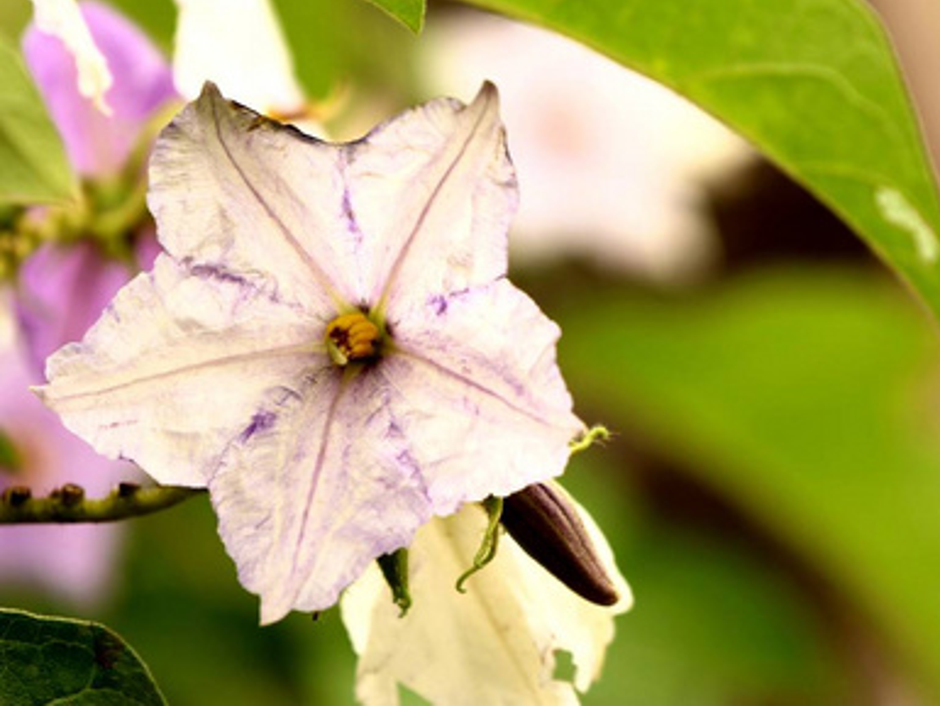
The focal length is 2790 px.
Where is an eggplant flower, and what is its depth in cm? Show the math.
Pixel: (325, 343)
Edges: (223, 538), (487, 84)
Size in the image = sqrt((487 - 223)^2 + (538 - 84)^2) = 525 px
Real size ≈ 5.3 cm
Depth = focal length * real size / size in the image = 2790 * 5.3 / 525 = 28.2 cm
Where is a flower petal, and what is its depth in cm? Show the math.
Pixel: (179, 370)
Edges: (59, 414), (313, 323)
Size in the image = sqrt((313 - 59)^2 + (414 - 323)^2) = 270 px
Real size ≈ 2.7 cm
Depth = focal length * real size / size in the image = 2790 * 2.7 / 270 = 27.9 cm
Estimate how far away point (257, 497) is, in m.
0.275
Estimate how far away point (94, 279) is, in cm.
36.7
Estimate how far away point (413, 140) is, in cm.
28.5
